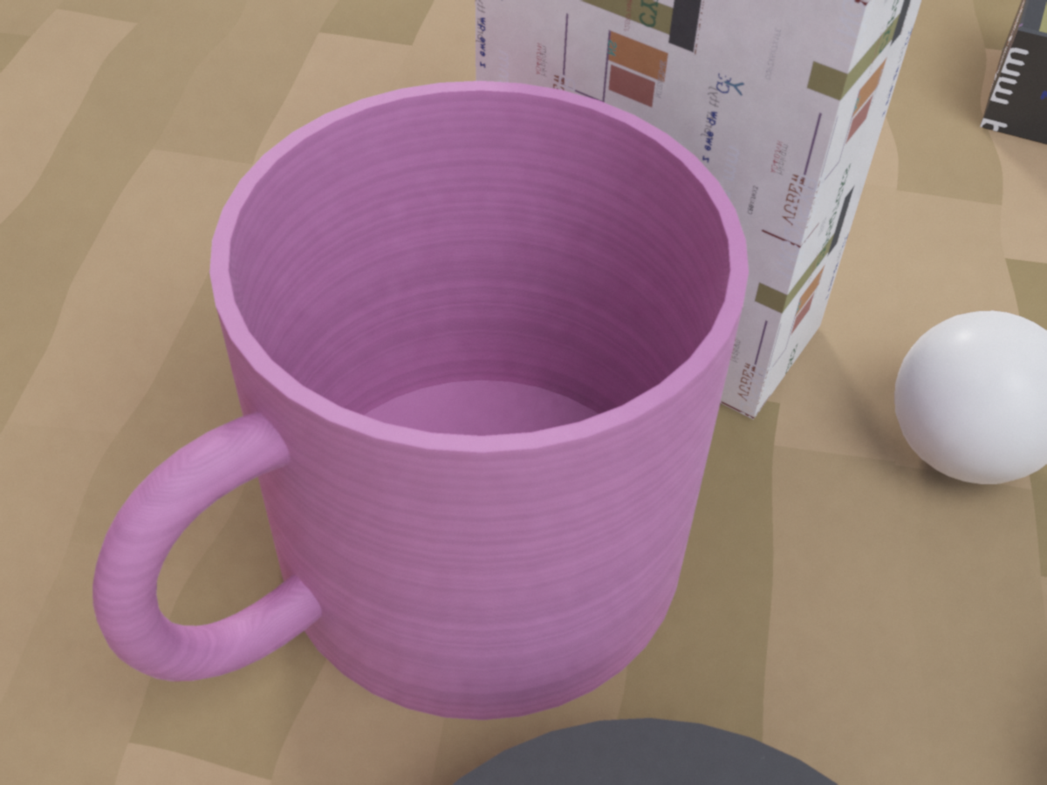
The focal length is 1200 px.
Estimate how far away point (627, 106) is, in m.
0.25
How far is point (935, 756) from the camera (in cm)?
24.1
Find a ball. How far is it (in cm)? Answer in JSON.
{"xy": [977, 397], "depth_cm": 25.8}
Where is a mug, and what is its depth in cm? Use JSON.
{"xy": [462, 328], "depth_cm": 28.2}
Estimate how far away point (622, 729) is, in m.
0.22
